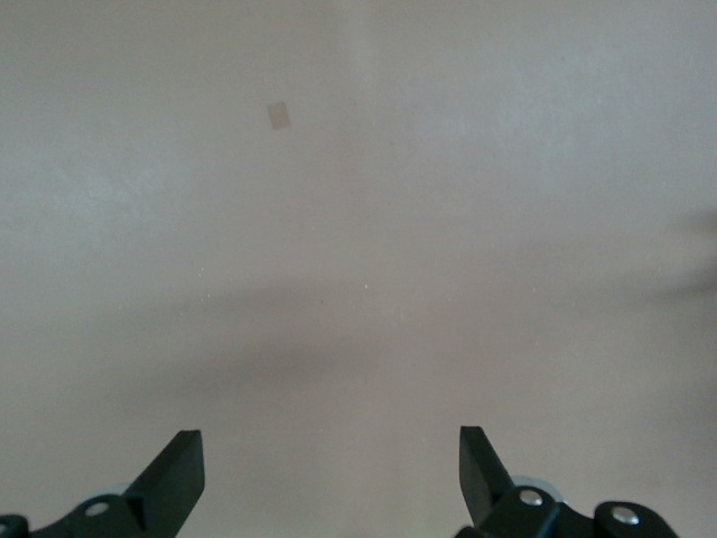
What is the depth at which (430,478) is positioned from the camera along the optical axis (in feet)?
2.03

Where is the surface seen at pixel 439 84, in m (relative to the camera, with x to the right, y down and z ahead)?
(0.093, -0.227, 0.518)

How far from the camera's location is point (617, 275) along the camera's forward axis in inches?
21.71

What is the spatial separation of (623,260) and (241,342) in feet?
1.68

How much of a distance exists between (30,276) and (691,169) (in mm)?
866

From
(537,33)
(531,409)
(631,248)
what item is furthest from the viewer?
(531,409)

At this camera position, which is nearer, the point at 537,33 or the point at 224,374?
the point at 537,33

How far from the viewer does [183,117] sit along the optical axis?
53.9 centimetres

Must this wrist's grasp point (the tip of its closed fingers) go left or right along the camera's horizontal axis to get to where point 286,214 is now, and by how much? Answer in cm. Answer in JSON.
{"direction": "left", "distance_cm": 8.7}

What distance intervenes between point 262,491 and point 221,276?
32.6 centimetres

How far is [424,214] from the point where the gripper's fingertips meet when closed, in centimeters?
41.7

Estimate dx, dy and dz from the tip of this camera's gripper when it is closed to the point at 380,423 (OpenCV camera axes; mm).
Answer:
(36, 146, 442)

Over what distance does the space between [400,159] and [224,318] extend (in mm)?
313

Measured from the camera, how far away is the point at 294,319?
0.58 m

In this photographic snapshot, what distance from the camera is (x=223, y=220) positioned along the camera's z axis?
0.56 metres

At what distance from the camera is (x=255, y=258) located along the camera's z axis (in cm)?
56.9

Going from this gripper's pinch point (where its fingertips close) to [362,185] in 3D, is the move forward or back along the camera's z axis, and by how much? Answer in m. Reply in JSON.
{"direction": "forward", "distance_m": 0.380}

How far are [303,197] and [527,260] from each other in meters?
0.30

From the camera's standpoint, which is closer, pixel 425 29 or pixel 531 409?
pixel 425 29

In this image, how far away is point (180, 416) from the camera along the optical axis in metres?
0.62

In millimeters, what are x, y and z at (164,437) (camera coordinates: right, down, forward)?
(-287, 238, 626)

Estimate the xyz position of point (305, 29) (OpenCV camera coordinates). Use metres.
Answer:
(-0.067, -0.290, 0.513)

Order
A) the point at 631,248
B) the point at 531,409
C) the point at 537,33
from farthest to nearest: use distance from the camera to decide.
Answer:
1. the point at 531,409
2. the point at 631,248
3. the point at 537,33

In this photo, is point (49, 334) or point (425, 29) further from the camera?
point (49, 334)

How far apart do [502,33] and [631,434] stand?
55.1 cm

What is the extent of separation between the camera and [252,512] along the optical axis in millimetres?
644

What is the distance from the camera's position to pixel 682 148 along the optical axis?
51.9 cm
